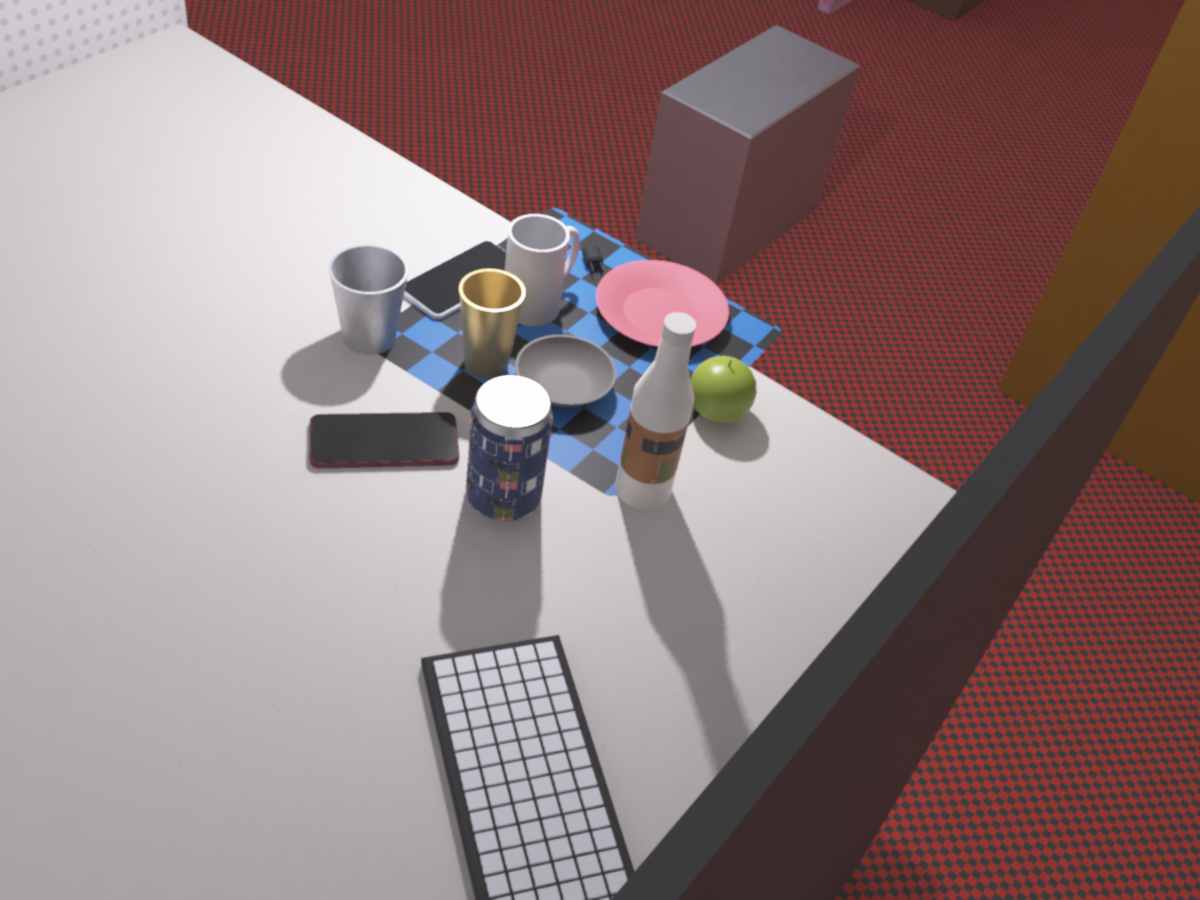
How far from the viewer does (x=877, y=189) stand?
3218 mm

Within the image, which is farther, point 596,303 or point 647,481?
point 596,303

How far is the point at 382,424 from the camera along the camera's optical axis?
4.441ft

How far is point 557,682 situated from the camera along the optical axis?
1148 mm

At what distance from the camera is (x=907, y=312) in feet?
9.47

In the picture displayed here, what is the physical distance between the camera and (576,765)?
1.09 metres

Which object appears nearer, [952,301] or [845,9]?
[952,301]

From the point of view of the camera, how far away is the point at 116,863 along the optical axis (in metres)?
1.00

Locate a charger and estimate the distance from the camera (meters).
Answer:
(593, 257), 1.580 meters

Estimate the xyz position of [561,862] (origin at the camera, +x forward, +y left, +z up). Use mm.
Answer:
(1031, 31, -334)

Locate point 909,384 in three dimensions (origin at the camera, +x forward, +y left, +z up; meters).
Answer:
(2.715, -0.660, 0.140)

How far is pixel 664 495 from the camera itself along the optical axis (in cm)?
132.2

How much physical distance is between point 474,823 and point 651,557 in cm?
34.7

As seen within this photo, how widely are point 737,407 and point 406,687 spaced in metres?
0.48

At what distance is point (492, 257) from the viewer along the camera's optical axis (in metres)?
1.57

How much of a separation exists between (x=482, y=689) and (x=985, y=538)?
1.785 feet

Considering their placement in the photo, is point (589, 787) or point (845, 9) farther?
point (845, 9)

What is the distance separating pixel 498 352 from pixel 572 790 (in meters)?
0.52
